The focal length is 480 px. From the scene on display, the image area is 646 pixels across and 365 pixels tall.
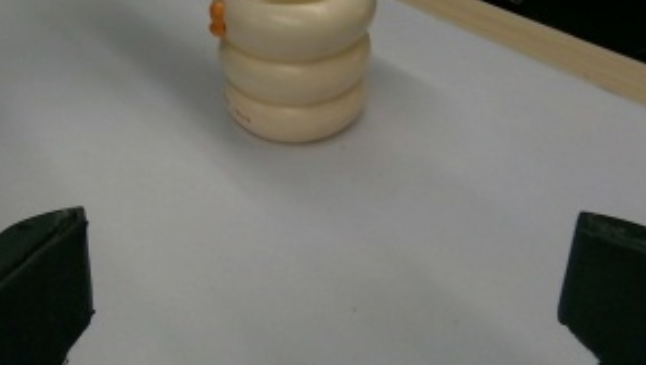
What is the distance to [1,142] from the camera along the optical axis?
0.33 metres

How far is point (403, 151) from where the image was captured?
1.099 ft

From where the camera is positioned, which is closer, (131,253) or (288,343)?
(288,343)

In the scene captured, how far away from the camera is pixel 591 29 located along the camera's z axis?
5.035 ft

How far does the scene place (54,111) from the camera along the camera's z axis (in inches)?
14.02

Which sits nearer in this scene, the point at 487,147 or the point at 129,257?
the point at 129,257

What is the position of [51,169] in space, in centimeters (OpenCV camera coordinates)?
(-18.6, -0.9, 31.3)

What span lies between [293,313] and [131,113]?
8.15 inches

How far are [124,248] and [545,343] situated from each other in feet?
0.75

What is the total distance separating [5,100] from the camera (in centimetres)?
36.4

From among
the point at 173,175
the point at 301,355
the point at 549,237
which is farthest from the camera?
the point at 173,175

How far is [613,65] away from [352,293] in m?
0.35

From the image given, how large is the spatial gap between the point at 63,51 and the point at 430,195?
1.126 feet

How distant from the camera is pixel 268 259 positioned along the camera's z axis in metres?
0.27

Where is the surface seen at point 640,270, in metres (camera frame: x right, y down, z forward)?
(0.049, 0.014, 0.079)

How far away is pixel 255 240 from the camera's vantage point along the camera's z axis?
27.9 cm

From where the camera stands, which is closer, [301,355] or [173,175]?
[301,355]

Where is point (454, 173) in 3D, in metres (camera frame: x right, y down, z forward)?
(0.084, -0.006, 0.322)

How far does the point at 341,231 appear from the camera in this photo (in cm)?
28.6

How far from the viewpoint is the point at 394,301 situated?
25.5 cm

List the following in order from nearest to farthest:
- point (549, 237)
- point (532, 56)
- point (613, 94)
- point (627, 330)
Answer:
point (627, 330) < point (549, 237) < point (613, 94) < point (532, 56)

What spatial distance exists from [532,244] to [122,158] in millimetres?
265

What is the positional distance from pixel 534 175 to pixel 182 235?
225 millimetres
